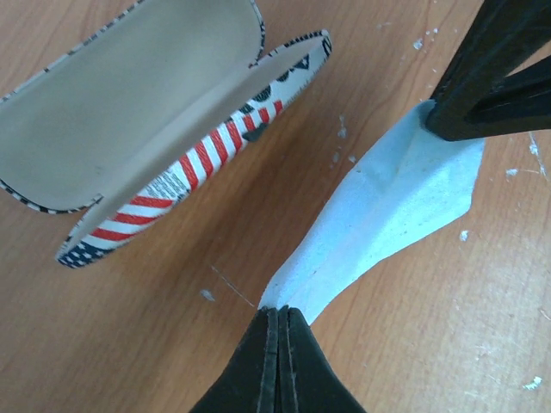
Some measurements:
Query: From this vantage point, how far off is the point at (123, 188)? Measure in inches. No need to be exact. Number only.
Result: 7
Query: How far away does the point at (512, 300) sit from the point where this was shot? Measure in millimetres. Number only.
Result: 165
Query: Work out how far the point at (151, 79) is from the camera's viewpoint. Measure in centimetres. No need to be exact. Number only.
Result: 18
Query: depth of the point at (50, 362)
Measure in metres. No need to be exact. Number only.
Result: 0.16
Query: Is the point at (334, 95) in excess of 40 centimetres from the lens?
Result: No
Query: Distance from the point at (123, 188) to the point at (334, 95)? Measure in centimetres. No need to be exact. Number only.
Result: 13
